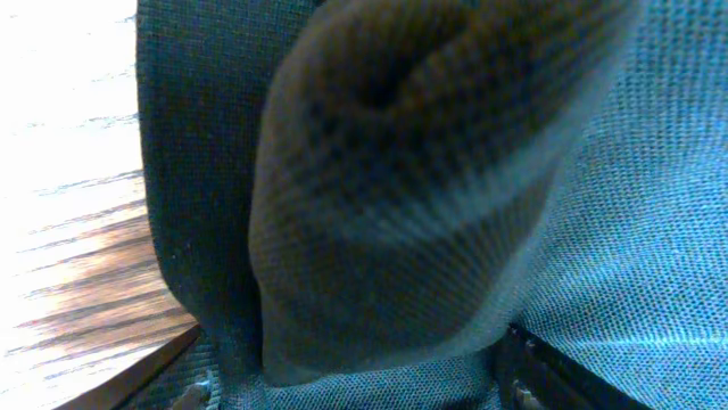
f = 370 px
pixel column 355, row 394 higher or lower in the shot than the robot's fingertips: lower
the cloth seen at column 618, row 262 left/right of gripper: right
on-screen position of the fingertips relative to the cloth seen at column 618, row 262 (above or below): below
